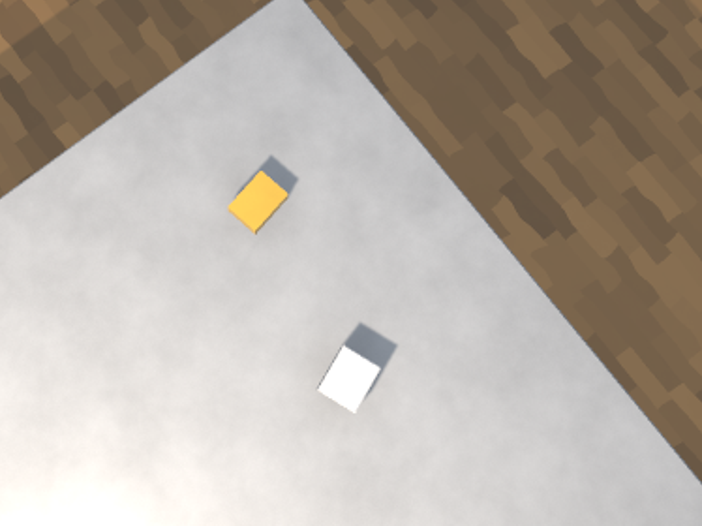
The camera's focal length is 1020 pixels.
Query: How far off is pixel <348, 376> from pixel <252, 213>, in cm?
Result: ~17.6 cm
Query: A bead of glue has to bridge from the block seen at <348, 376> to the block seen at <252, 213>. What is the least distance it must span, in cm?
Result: ~13.4 cm
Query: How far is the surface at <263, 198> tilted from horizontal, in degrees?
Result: ~0°
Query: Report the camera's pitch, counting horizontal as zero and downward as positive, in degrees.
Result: ~82°
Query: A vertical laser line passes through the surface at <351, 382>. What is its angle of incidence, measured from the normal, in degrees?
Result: ~0°
